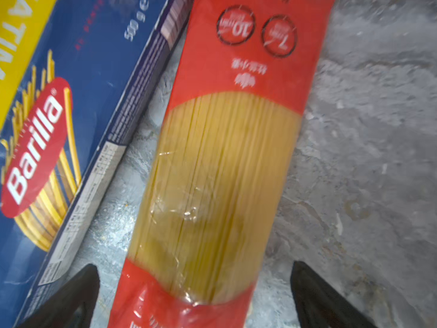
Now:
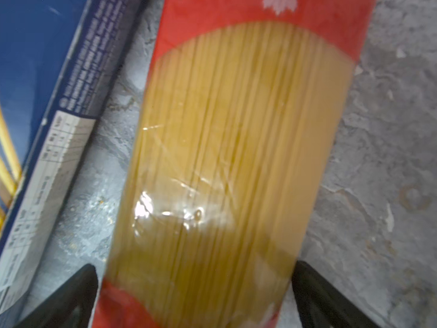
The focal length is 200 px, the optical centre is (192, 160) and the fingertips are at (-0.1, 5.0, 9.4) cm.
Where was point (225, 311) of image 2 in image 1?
[211, 279]
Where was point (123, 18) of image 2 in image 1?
[149, 83]
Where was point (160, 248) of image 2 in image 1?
[167, 235]
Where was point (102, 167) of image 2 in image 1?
[128, 180]
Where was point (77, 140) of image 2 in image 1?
[114, 160]
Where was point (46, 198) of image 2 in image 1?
[92, 199]
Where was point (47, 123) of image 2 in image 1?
[99, 149]
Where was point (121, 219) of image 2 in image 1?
[142, 215]
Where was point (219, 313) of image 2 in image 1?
[206, 280]
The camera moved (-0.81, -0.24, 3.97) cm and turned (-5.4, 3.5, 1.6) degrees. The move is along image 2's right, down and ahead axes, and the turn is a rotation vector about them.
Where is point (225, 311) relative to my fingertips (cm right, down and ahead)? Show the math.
Match in image 1: (211, 279)
Lens distortion: small
With the camera's turn undone = (211, 279) rotated by (5.4, -3.5, -1.6) degrees = (201, 254)
Shift in y = 254 − 311 = -57 px
Pixels from centre = 254 − 160 = 94 px
Depth = (focal length × move down − pixels from centre × move ahead) ÷ shift = (200 × (-0.24) − 94 × 3.97) ÷ (-57) = (-48 − 373.18) ÷ (-57) = -421.18 ÷ (-57) = 7.4 cm
Right of the camera ≈ 1.2 cm
Down from the camera ≈ 5.2 cm
Offset = (right, down, depth) − fingertips = (1.2, 5.2, 7.4) − (-0.1, 5.0, 9.4) = (1.3, 0.2, -2.0) cm
Would the fingertips close on that exact spot? yes
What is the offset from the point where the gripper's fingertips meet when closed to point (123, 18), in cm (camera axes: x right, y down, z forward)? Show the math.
Match in image 1: (149, 83)
Lens distortion: small
With the camera's turn undone = (149, 83) rotated by (5.4, -3.5, -1.6) degrees = (131, 61)
Shift in y = 61 − 18 = 43 px
Pixels from centre = 61 − 160 = -99 px
Depth = (focal length × move down − pixels from centre × move ahead) ÷ shift = (200 × (-0.24) − (-99) × 3.97) ÷ 43 = (-48 − (-393.03)) ÷ 43 = 345.03 ÷ 43 = 8.0 cm
Right of the camera ≈ -2.7 cm
Down from the camera ≈ -5.3 cm
Offset = (right, down, depth) − fingertips = (-2.7, -5.3, 8.0) − (-0.1, 5.0, 9.4) = (-2.6, -10.3, -1.4) cm
Would the fingertips close on that exact spot? no
